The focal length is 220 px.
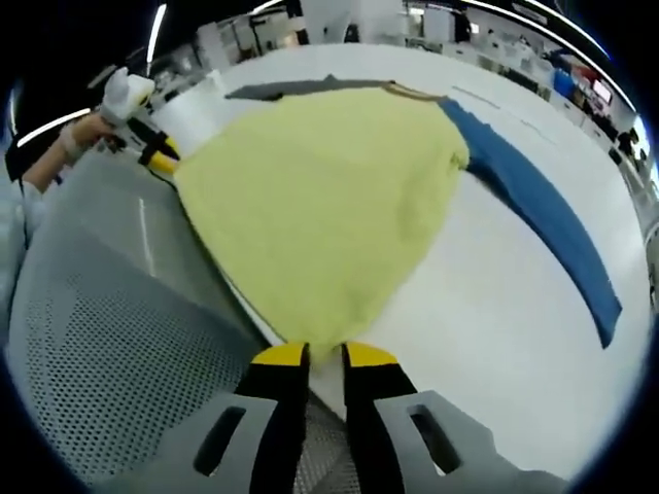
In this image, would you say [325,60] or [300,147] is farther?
[325,60]

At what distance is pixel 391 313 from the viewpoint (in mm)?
132

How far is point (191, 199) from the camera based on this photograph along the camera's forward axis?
232 millimetres

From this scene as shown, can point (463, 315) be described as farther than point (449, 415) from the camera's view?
Yes

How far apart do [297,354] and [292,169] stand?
0.187 m

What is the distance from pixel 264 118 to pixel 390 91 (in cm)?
23.7

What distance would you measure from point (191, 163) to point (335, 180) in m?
0.254

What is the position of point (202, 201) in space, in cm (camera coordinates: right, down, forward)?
(-14.5, -5.5, 22.5)

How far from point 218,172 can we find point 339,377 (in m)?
0.266

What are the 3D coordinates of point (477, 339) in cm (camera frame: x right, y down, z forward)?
(10.1, 6.1, 11.0)

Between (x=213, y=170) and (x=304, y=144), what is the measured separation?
128mm

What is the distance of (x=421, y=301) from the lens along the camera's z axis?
133mm

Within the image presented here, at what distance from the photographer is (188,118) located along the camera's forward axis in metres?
0.471

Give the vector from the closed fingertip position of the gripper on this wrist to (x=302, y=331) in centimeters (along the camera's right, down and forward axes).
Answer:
(-2.6, 0.0, 0.6)

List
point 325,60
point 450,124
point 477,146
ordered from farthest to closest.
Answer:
1. point 325,60
2. point 450,124
3. point 477,146

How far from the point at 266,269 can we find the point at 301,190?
8.3 cm

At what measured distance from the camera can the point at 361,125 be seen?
0.253m

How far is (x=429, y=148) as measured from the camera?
20.7 centimetres

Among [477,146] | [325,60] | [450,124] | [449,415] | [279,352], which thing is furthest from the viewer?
[325,60]

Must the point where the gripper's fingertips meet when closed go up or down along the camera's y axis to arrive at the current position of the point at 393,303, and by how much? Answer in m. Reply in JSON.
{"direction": "up", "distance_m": 0.019}

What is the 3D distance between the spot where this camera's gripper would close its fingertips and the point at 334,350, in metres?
0.011

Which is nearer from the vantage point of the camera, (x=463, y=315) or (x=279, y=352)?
(x=279, y=352)

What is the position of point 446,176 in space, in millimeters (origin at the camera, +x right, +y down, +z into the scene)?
(117, -69, 179)

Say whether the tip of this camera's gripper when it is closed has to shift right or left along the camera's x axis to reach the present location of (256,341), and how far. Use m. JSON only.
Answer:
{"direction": "left", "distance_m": 0.064}

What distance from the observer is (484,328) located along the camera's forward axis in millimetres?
112

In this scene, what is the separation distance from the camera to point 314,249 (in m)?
0.165

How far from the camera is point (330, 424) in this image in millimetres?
105
